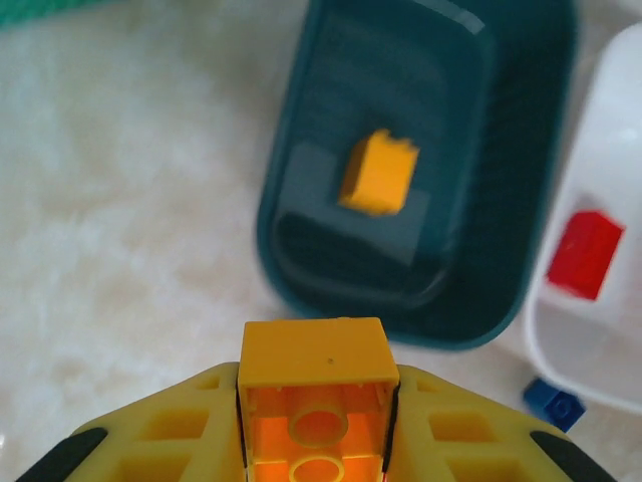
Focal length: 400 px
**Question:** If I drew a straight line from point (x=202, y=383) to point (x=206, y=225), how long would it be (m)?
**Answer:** 0.175 m

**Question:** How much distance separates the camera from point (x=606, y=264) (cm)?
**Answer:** 29.8 cm

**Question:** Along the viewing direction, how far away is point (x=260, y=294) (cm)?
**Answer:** 25.5 cm

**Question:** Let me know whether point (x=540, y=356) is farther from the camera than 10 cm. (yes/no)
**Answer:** yes

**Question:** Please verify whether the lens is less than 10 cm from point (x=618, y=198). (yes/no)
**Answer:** no

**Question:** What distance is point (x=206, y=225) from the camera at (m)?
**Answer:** 0.245 m

